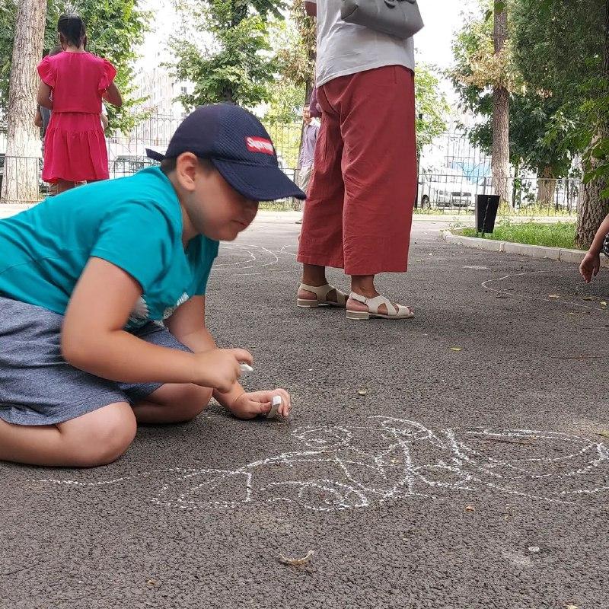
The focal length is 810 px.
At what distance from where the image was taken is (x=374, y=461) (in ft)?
6.91

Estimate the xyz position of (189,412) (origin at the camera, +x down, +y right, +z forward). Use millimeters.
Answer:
(313, -333, 2355)

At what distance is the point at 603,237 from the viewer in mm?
3809

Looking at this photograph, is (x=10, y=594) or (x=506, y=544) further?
(x=506, y=544)

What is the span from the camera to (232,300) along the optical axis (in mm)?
4797

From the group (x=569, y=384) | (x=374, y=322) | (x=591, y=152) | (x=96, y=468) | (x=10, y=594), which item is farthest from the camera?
(x=591, y=152)

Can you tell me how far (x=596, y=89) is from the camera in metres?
6.21

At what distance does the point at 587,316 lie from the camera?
4.51 m

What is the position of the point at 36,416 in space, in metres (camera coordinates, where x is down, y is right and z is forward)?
(0.27, -0.66, 1.99)

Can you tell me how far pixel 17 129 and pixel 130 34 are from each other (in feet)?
34.0

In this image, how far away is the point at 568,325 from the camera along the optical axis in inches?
165

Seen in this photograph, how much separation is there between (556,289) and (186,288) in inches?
160

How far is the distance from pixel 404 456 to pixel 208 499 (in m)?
0.58

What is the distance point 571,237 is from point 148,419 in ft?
29.0

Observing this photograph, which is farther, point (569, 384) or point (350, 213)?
point (350, 213)

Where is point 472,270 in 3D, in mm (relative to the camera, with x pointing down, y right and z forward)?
(-289, 1432, 6922)

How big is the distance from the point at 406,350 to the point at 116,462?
1.71 metres

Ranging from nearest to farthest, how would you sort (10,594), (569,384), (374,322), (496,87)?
(10,594) < (569,384) < (374,322) < (496,87)

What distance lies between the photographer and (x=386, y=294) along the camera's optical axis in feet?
17.2

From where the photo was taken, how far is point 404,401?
8.79 ft

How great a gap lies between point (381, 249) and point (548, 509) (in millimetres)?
2557

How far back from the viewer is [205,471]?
2.00 metres

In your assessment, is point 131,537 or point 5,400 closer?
point 131,537
